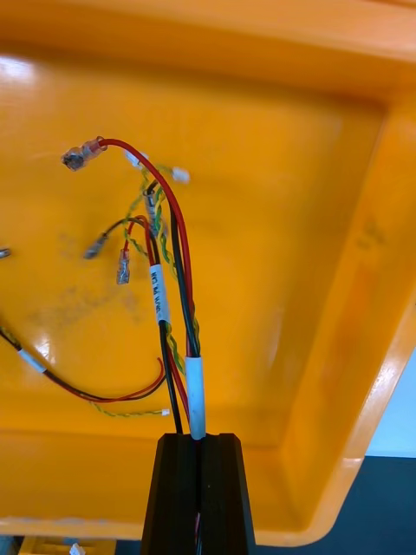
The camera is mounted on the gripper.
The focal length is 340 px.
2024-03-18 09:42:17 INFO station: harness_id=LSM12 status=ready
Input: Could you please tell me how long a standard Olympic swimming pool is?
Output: 50 metres
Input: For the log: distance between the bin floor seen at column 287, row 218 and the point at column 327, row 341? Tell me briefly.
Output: Close to 9cm.
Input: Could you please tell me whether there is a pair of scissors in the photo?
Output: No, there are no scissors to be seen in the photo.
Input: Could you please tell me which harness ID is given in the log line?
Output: The harness ID given in the log line is LSM12.
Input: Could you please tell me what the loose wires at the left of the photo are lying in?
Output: The loose wires at the left are lying in an orange plastic bin.
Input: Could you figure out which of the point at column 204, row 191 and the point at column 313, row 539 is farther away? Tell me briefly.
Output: the point at column 313, row 539
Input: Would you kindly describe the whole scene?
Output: A black gripper reaches in from the bottom of the photo towards a bundle of red, black and yellow-green wires with white labels. Below it is an orange plastic bin, where another bundle of wires lies to the left. Some of the wires end in clear-covered connectors.
